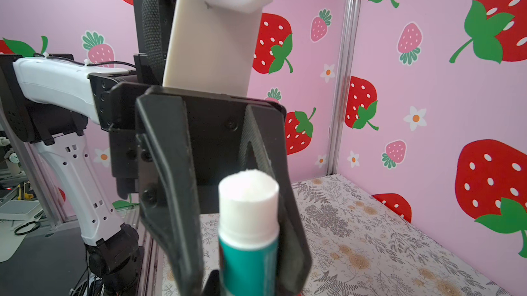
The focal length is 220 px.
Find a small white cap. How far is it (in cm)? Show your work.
Pixel: (244, 212)
Endpoints: (219, 209), (277, 209)
Apparent size = 277 - 219 = 58 px
Actual size ≈ 1.7 cm
Distance from the camera = focal length * actual size / apparent size = 220 * 1.7 / 58 = 6.4 cm
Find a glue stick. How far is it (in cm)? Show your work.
Pixel: (246, 249)
Endpoints: (220, 263), (276, 263)
Apparent size = 276 - 220 = 56 px
Actual size ≈ 1.7 cm
Distance from the camera = focal length * actual size / apparent size = 220 * 1.7 / 56 = 6.7 cm
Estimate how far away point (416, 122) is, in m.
0.603
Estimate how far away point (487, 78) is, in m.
0.452
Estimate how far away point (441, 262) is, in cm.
52.8
